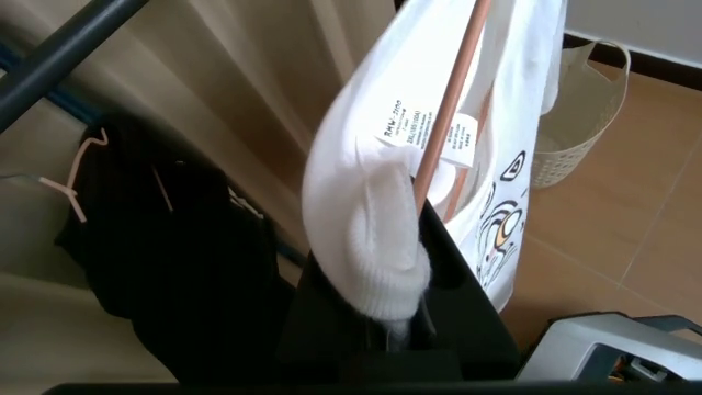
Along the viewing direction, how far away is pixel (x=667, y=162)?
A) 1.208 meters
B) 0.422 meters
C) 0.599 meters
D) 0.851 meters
A) 1.208 meters

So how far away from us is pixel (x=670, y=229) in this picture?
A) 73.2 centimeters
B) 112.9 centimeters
B) 112.9 centimeters

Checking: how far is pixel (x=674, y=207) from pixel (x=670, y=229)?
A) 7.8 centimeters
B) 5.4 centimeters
A) 7.8 centimeters

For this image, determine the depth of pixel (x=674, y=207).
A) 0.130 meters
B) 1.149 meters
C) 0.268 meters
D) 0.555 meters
B) 1.149 meters

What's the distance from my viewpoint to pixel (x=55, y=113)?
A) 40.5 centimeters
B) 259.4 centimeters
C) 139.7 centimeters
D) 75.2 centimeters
A) 40.5 centimeters

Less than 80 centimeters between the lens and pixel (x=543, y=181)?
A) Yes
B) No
B) No

